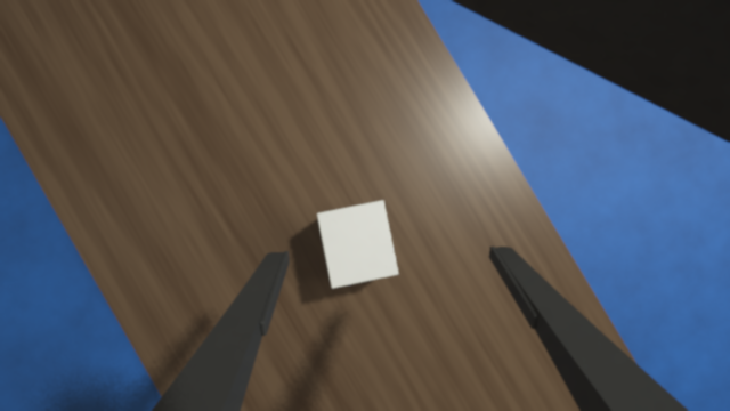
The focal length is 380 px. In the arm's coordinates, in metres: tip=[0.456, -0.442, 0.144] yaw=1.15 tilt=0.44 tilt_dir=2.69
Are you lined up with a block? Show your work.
Block: pixel (357, 243)
Where the gripper would land: (377, 241)
Gap right in the picture: about -0.013 m
Gap up in the picture: about -0.001 m
Picture right, in the arm's axes = (cos(yaw), sin(yaw)) = (cos(1.15), sin(1.15)) = (0.408, 0.913)
Picture up, in the arm's axes = (-sin(yaw), cos(yaw)) = (-0.913, 0.408)
Move = gap right * picture right + gap up * picture up = -0.013 * (0.408, 0.913) + (-0.001) * (-0.913, 0.408) = (-0.004, -0.012) m
Goal = tip + move = (0.456, -0.442) + (-0.004, -0.012) = (0.452, -0.454) m
Length of the move = sqrt((-0.004)^2 + (-0.012)^2) = 0.013 m
Lined up (within 0.02 m)? 0.013 < 0.02, so yes
